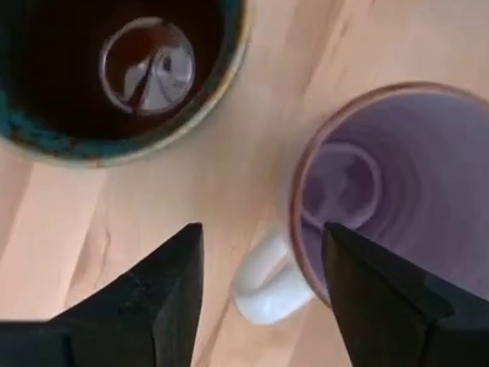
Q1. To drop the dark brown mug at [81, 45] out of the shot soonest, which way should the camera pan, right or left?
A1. right

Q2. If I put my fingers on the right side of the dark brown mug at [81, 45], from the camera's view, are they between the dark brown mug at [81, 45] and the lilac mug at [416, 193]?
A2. yes

